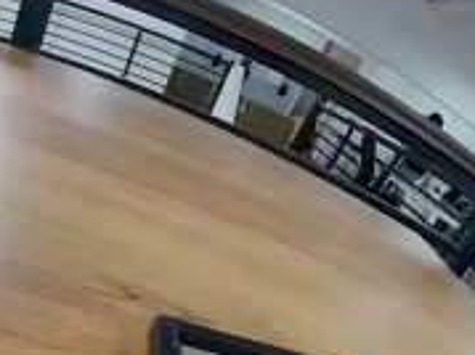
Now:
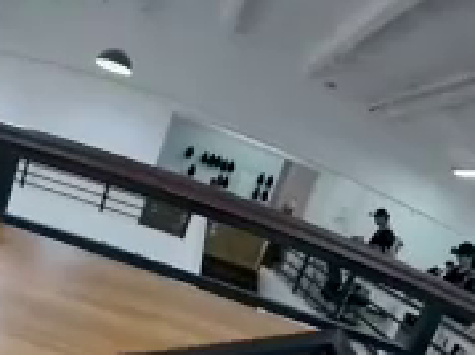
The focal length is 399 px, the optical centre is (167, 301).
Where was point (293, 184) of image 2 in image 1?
hidden
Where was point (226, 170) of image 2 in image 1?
hidden
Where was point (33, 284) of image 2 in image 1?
[84, 113]
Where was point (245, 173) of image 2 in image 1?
hidden
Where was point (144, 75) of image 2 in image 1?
out of view
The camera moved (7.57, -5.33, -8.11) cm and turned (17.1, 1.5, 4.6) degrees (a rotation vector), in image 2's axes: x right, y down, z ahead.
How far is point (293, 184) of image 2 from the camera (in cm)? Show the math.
In image 1: hidden, so can't triangulate
Depth by eye: about 596.0 cm
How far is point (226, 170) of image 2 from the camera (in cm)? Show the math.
In image 1: hidden, so can't triangulate
Depth by eye: about 606.1 cm
